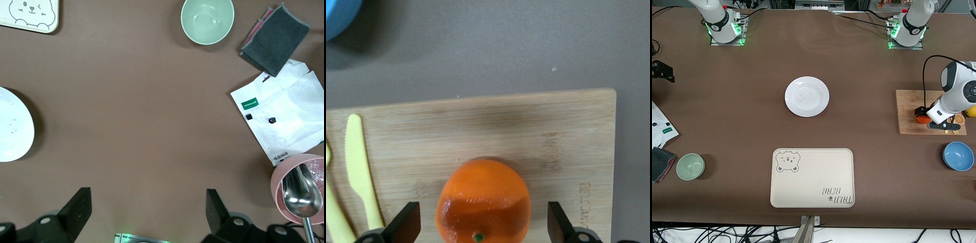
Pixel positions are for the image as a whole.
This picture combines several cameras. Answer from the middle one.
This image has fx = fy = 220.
Question: how far is the yellow plastic knife at column 361, row 170 off the gripper centerline, left or right? A rough figure will do.
Answer: It's 116 mm left.

Question: Are my fingertips within 30 mm of the small reddish-orange orange at column 484, row 206?
Answer: Yes.

Question: How much reach is still needed along the approach axis to get level with the yellow plastic knife at column 361, row 170? A rough figure will do.
Answer: Looks like 35 mm.

